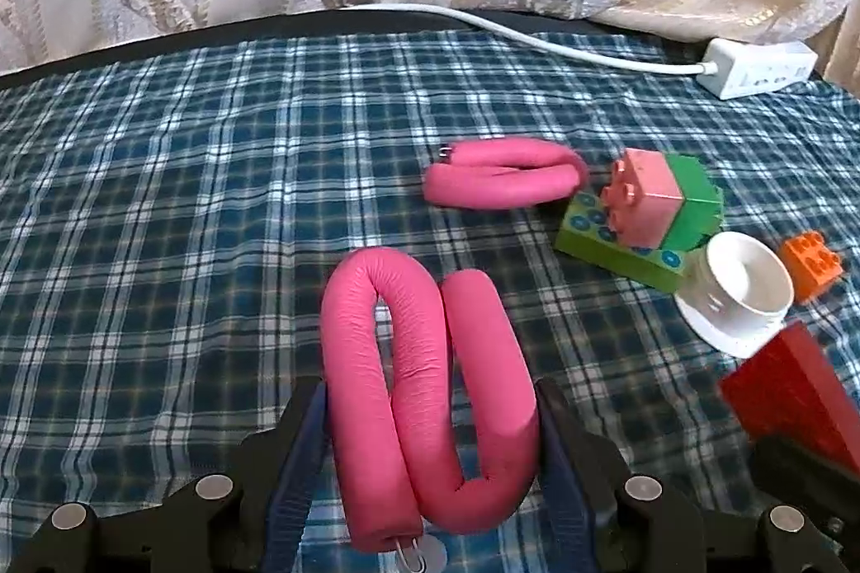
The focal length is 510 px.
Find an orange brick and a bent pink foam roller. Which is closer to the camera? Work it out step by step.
Orange brick: pixel (811, 265), depth ≈ 20.9 cm
Bent pink foam roller: pixel (394, 448), depth ≈ 10.1 cm
Depths: 10.1 < 20.9
Closer to the camera: bent pink foam roller
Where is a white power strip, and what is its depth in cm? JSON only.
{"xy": [747, 68], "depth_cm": 33.8}
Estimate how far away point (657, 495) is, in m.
0.074
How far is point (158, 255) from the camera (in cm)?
20.8
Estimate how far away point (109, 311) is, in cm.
18.7
